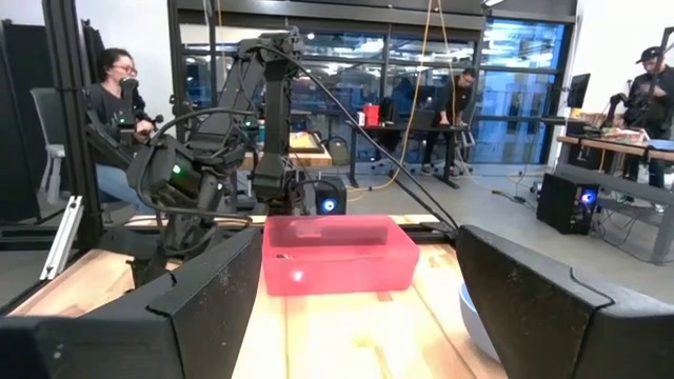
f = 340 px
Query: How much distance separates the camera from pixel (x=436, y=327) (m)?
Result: ~0.47 metres
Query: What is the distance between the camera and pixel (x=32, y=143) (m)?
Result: ~2.73 metres
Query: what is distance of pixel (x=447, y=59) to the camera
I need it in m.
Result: ~4.43 metres
